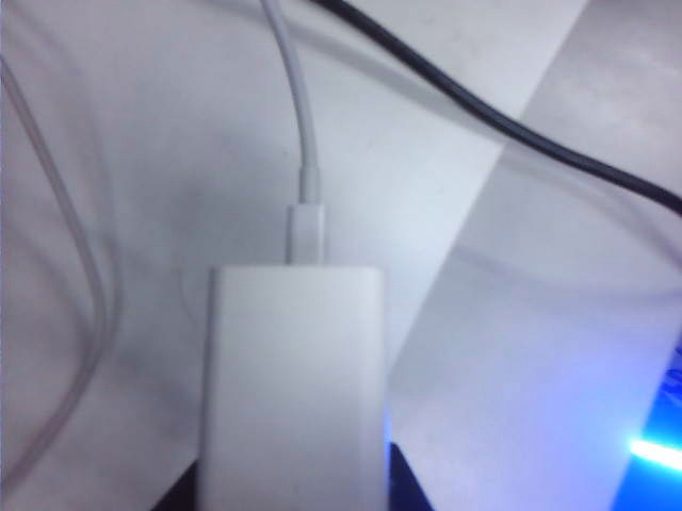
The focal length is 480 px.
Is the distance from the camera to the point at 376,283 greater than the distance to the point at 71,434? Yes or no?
No.
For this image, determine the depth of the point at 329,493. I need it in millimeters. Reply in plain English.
From the viewpoint of this photo, the point at 329,493 is 73 mm away.
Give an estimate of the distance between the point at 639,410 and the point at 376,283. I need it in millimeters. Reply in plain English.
A string stretched from the point at 639,410 to the point at 376,283 would measure 234 mm.
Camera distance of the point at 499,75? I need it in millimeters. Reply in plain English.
The point at 499,75 has a depth from the camera of 207 mm.
